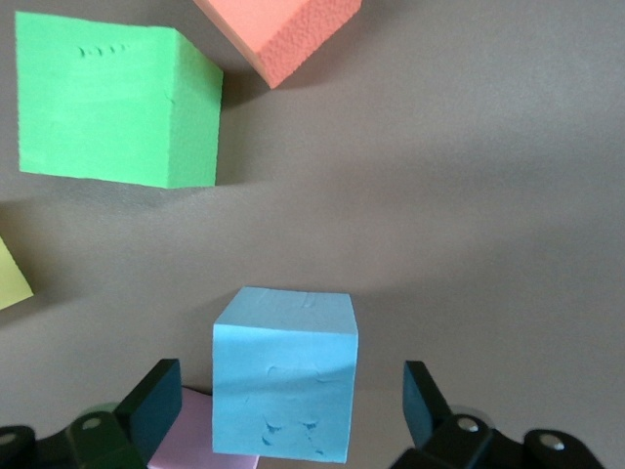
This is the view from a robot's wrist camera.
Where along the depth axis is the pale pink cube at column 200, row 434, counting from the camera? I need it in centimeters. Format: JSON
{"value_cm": 19}

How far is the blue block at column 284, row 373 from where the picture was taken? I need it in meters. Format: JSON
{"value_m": 0.16}

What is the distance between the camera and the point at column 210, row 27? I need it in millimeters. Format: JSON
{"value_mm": 196}

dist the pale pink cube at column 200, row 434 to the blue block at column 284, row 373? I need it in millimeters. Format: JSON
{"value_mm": 71}

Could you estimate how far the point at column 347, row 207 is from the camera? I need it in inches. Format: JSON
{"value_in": 8}

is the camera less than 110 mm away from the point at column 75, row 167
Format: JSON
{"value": false}

